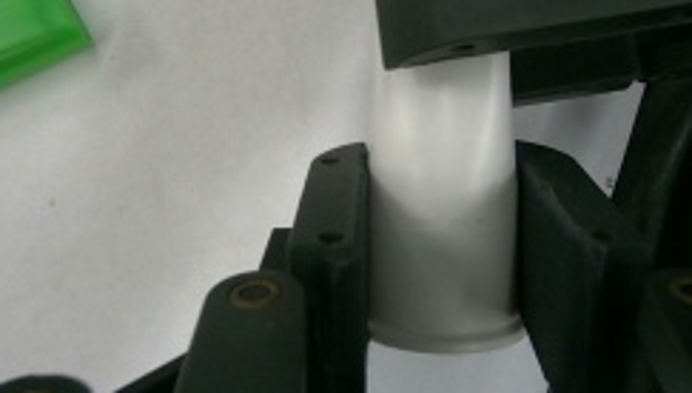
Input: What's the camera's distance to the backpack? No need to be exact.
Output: No backpack in this image.
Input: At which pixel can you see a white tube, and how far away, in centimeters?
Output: column 439, row 237, 8 cm
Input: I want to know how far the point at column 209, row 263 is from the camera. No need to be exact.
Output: ~16 cm.
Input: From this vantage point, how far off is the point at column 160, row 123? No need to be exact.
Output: ~16 cm.
